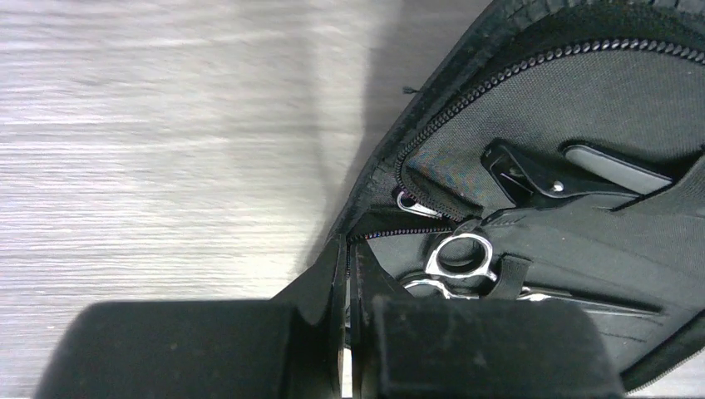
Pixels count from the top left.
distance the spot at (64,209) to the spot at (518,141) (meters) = 0.189
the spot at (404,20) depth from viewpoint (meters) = 0.108
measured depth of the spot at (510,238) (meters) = 0.162
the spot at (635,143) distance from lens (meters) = 0.122
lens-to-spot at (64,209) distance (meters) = 0.157
